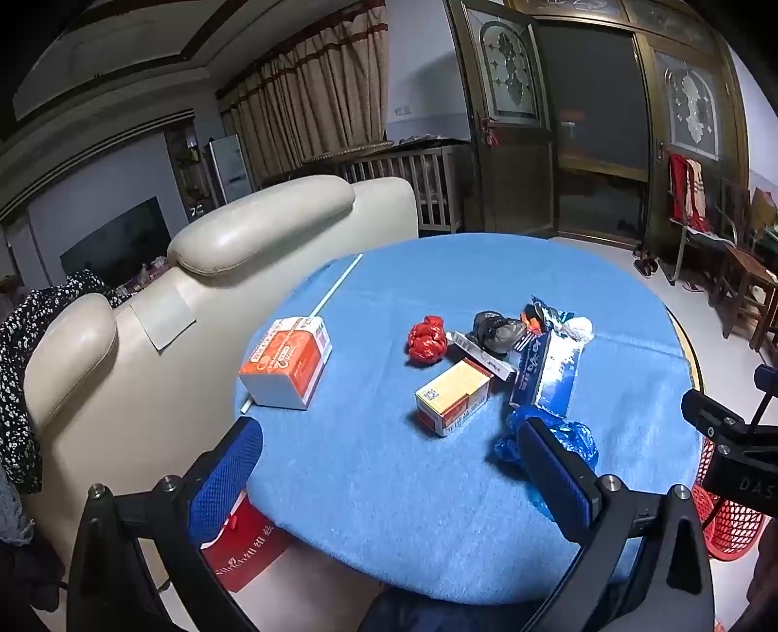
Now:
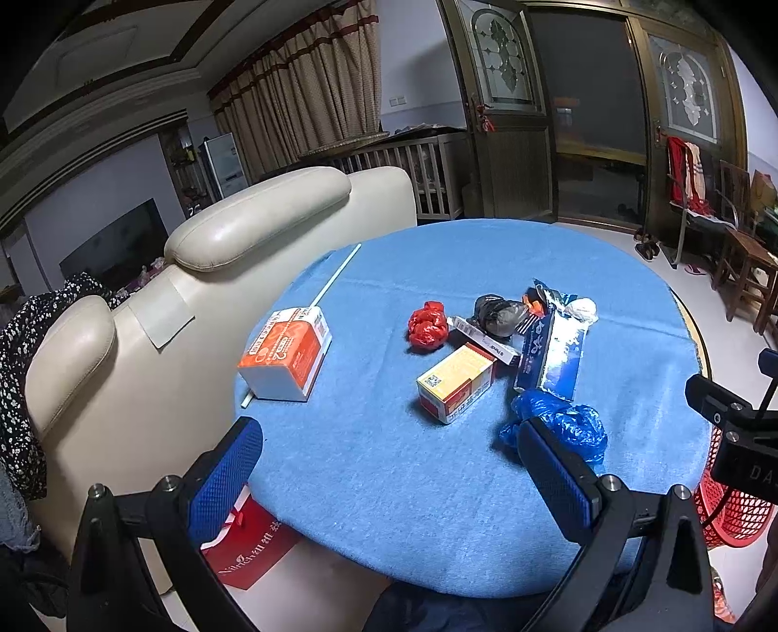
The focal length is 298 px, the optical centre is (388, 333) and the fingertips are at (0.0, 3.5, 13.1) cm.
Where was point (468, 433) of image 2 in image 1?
[465, 446]
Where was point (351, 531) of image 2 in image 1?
[348, 538]
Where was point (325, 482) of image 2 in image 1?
[323, 489]
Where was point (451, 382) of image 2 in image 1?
[448, 397]
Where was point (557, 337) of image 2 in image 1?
[553, 355]
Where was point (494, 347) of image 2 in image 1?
[491, 363]
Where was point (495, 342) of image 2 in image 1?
[492, 359]
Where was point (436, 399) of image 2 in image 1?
[433, 413]
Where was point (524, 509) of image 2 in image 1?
[517, 521]
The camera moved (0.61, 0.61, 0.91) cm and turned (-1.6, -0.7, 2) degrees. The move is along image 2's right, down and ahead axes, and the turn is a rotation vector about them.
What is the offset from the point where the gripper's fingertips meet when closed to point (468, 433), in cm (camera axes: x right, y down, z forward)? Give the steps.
Match in image 1: (465, 446)
Lens distortion: small
Without the rotation = (465, 446) rotated by (1.6, 0.7, -2) degrees = (472, 434)
Shift in x = 472 - 468 = 4 px, too small to triangulate
Depth: about 31.4 cm
Right of the camera: about 9.1 cm
Down from the camera: about 11.2 cm
From the fingertips = (right, down, depth) - fingertips = (9.1, 11.2, 31.4) - (0.0, 3.5, 13.1) = (9.1, 7.7, 18.3) cm
Between the fingers? no
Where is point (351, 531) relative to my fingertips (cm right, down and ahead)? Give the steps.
Match in image 1: (348, 538)
Lens distortion: too large to triangulate
Depth: about 24.8 cm
Right of the camera: about -3.6 cm
Down from the camera: about 19.7 cm
From the fingertips = (right, down, depth) - fingertips = (-3.6, 19.7, 24.8) - (0.0, 3.5, 13.1) = (-3.6, 16.2, 11.7) cm
Between the fingers? no
